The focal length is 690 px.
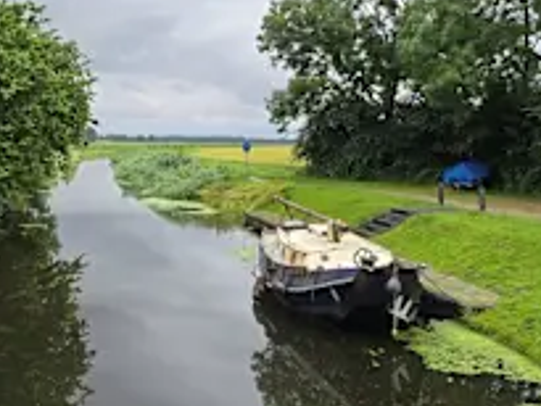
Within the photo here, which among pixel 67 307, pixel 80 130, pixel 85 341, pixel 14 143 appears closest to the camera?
pixel 85 341

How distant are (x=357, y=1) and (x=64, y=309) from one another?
3156cm

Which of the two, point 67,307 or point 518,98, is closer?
point 67,307

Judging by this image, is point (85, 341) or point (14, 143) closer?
point (85, 341)

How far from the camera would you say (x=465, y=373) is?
40.7 feet

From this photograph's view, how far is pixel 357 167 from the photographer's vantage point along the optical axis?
40.6 meters

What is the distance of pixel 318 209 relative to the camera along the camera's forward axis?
29724 mm

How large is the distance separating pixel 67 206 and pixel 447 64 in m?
22.0

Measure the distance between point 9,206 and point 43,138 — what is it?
362 inches

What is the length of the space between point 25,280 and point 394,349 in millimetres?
10359

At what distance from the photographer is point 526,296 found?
1532cm

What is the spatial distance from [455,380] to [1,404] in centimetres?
729

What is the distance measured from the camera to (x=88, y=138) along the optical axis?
31.0 meters

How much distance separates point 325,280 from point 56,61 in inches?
641

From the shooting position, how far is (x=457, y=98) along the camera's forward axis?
32.9 meters

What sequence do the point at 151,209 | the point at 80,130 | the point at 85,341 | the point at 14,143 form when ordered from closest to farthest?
the point at 85,341 → the point at 14,143 → the point at 80,130 → the point at 151,209

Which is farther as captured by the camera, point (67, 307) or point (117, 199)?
point (117, 199)

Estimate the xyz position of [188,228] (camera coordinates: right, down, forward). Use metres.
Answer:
(-3.91, 1.05, 30.84)

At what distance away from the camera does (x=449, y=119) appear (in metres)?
35.0

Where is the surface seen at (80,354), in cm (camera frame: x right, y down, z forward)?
(-368, 284, 1280)

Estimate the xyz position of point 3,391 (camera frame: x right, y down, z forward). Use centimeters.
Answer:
(-429, 298, 1059)

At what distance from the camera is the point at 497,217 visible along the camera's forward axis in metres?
21.2

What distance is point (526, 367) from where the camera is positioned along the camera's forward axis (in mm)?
12575
